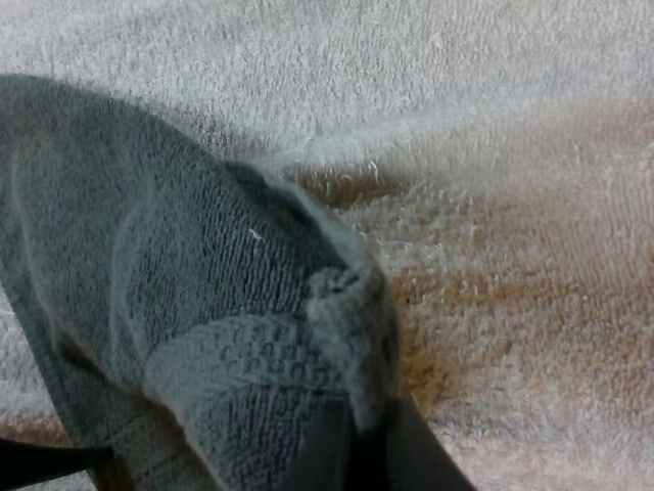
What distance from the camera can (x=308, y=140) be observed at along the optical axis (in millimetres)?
302

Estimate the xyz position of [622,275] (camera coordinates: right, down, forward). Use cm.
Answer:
(11.4, 0.8, 24.9)

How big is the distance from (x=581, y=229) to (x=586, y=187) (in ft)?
0.06

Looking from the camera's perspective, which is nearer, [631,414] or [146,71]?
[631,414]

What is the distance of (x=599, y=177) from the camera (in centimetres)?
25.5

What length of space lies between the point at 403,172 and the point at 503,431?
0.12 meters

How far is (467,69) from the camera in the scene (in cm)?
27.7

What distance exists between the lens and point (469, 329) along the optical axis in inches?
10.55

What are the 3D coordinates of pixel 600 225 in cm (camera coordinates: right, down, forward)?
(10.7, -1.2, 25.3)

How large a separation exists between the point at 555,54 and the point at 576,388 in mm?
139

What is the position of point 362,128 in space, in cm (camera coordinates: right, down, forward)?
(1.3, -6.0, 29.2)

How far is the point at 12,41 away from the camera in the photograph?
37.3 cm

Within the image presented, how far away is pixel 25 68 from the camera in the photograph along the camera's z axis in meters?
0.37

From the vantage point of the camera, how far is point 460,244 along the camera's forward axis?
272 mm

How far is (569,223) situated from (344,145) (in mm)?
106

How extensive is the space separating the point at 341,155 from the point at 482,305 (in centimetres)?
9.5

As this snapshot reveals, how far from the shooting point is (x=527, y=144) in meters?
0.27

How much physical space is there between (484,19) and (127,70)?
0.19 meters

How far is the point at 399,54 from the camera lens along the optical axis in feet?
0.95
